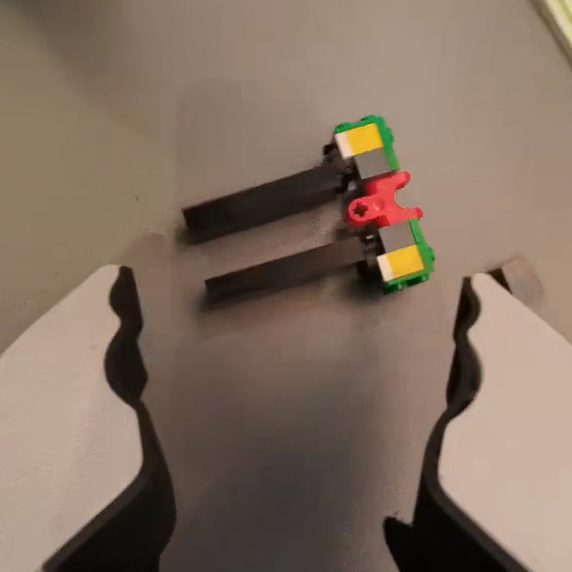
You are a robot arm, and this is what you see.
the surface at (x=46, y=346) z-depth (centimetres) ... 9.6
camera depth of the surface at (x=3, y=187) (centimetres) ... 16.7
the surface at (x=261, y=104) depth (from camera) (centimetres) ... 18.0
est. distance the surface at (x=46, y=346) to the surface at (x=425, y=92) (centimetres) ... 15.3
